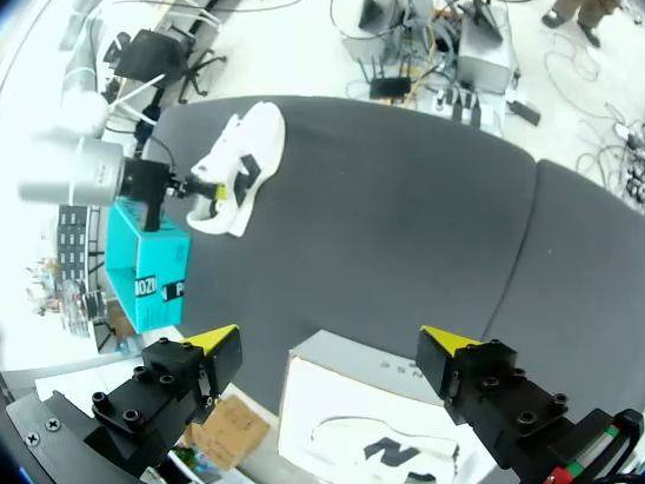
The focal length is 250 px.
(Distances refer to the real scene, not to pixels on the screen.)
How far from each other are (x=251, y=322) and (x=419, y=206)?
0.410 m

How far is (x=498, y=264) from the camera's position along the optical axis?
0.982 ft

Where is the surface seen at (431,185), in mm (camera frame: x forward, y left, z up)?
(346, -165, 86)

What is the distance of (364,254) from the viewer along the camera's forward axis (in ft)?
1.299

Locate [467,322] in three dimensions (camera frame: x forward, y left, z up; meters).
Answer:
(0.319, -0.220, -0.124)

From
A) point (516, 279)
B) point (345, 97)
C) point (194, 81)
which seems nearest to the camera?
point (516, 279)

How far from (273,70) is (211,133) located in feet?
4.160

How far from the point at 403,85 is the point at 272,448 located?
8.483 ft

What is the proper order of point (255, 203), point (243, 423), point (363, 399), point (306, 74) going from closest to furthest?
point (363, 399), point (255, 203), point (306, 74), point (243, 423)

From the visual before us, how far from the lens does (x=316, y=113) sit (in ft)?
1.425

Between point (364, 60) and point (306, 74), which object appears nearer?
point (364, 60)

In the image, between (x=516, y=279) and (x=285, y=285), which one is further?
(x=285, y=285)

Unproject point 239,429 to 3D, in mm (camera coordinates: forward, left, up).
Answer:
(1366, 620, -1370)

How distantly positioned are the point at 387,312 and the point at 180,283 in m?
0.560

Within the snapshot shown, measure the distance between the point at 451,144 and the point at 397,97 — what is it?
2.711 ft

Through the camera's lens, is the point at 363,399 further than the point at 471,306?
Yes

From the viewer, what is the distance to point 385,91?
987 millimetres

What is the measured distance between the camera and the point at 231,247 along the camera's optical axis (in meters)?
0.534

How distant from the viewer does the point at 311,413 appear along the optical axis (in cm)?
42.9

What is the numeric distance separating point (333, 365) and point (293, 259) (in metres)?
0.207

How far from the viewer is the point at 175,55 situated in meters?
1.320

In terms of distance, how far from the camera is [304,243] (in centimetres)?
44.6

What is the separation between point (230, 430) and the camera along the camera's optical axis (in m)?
1.320
